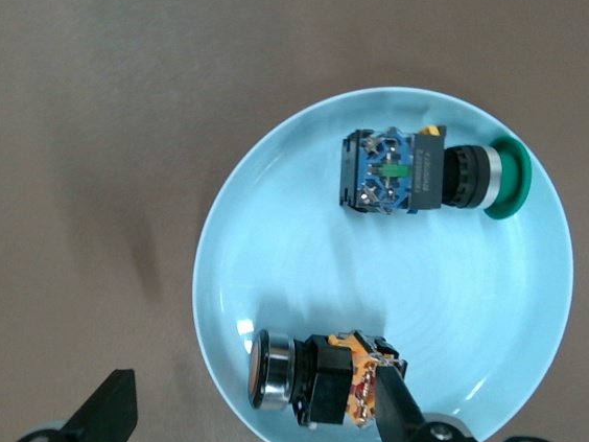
Estimate how far from the lens the blue-bodied switch at (422, 171) is. Answer in centimetres.
17.0 centimetres
Estimate how far from the lens the spot at (236, 187) is. Answer in centimetres.
17.8 centimetres
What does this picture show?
Two push-button style electrical switches rest on a round light blue plate on a brown surface, with dark gripper fingers at the bottom edge.
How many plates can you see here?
One plate
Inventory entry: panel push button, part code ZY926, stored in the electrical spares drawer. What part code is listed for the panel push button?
ZY926
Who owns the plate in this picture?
Can't tell from the photo
